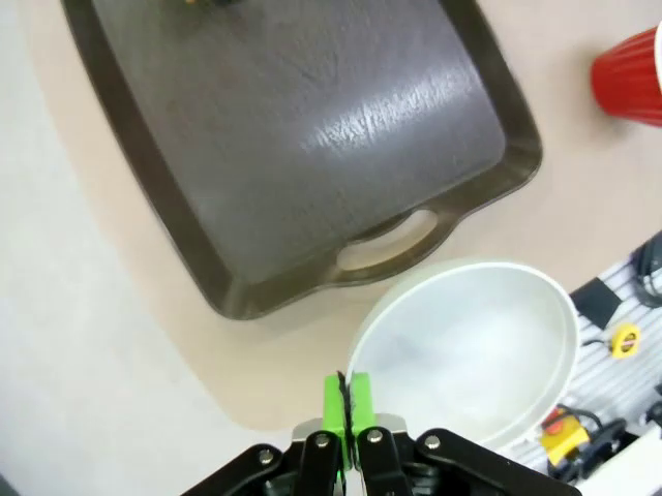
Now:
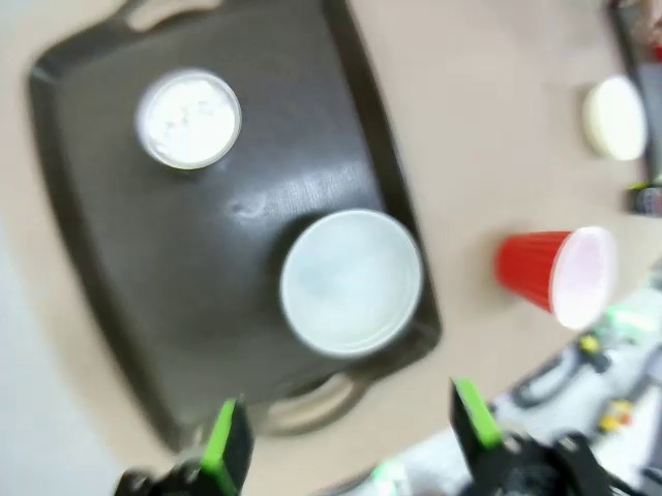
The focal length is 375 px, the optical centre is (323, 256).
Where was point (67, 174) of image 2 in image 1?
[108, 20]
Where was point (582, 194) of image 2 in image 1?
out of view
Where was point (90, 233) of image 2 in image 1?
[132, 68]
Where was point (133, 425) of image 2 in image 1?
[185, 290]
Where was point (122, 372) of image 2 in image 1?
[168, 218]
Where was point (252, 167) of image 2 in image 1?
out of view
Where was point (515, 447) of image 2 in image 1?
on the gripper
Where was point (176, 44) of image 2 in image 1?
out of view
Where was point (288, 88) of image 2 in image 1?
out of view
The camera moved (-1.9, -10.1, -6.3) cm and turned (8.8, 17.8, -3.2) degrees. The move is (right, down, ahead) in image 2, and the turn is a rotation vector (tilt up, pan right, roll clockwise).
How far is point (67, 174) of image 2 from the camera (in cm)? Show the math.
In image 1: (108, 20)
Lens distortion: too large to triangulate
Depth ≈ 24.9 cm
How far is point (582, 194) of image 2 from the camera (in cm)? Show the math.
In image 1: out of view, so can't triangulate
Depth ≈ 41.6 cm
